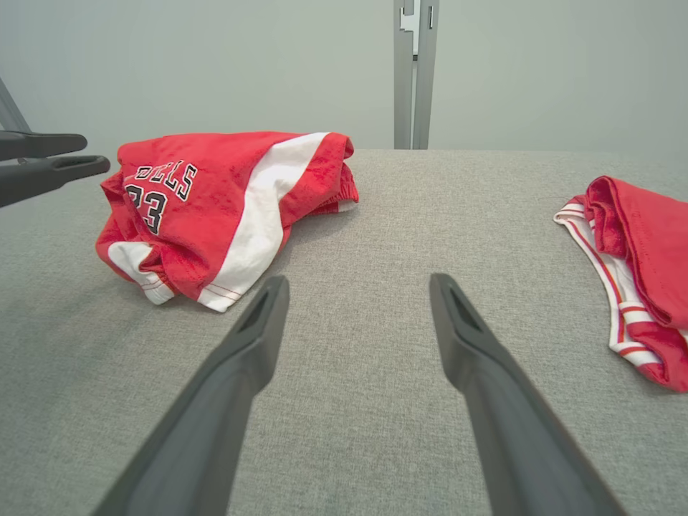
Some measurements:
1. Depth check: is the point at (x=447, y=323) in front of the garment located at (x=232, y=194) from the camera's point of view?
Yes
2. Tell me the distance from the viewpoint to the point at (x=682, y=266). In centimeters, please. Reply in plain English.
In this image, the depth of the point at (x=682, y=266) is roughly 22.9 cm.
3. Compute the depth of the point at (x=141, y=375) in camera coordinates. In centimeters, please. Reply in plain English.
The point at (x=141, y=375) has a depth from the camera of 23.2 cm.
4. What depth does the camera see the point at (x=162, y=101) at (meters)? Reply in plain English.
The point at (x=162, y=101) is at a depth of 0.814 m.
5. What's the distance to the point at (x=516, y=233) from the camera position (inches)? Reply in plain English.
The distance from the camera to the point at (x=516, y=233) is 11.8 in.
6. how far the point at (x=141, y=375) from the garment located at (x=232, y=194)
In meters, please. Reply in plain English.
A straight line from the point at (x=141, y=375) to the garment located at (x=232, y=194) would be 0.139 m long.
